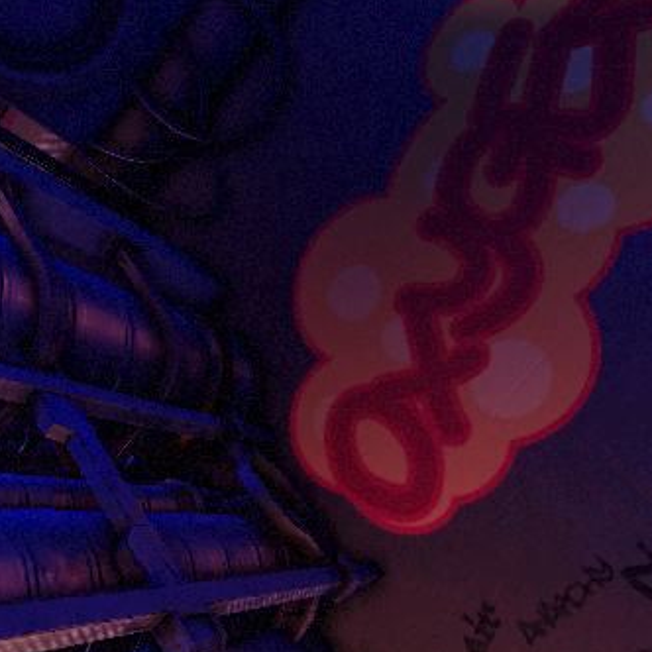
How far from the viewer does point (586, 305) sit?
21.8ft

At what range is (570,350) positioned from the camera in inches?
259

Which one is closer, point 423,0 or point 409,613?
point 409,613

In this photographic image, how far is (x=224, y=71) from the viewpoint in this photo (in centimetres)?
1005

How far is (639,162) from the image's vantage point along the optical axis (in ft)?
22.4

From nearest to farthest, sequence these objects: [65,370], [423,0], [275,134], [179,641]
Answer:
[179,641], [65,370], [423,0], [275,134]

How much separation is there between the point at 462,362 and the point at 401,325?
0.91 meters

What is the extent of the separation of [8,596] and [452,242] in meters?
5.85

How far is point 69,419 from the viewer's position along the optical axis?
494 cm

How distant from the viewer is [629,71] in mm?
7184

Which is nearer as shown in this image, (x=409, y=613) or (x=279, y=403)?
(x=409, y=613)

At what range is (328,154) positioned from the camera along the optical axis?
8832mm

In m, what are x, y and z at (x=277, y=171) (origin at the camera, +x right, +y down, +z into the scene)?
(-0.65, -2.04, 9.18)

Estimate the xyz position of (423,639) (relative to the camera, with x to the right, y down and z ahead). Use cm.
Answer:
(107, 343, 637)

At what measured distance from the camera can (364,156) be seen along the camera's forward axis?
28.0 feet

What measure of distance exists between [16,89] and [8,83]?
0.12m

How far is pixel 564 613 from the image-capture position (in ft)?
19.1

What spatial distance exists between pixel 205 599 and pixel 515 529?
11.7 ft

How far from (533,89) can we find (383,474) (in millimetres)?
4734

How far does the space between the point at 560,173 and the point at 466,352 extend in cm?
219

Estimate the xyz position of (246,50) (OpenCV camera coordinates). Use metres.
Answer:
(-1.14, -3.92, 10.02)

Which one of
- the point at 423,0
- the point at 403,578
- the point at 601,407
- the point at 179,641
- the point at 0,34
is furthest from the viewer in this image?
the point at 423,0

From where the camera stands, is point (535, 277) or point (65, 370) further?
point (535, 277)
